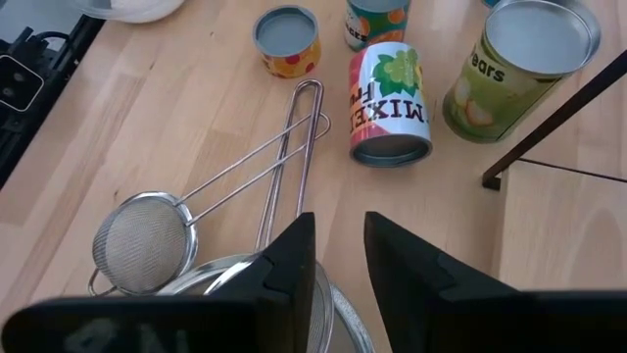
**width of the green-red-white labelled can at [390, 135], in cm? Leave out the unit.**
5.6

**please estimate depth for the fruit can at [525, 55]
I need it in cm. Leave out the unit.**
19.8

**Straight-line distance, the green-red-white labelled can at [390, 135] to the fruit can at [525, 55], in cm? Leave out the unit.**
9.6

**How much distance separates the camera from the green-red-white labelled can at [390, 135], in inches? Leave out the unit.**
9.0

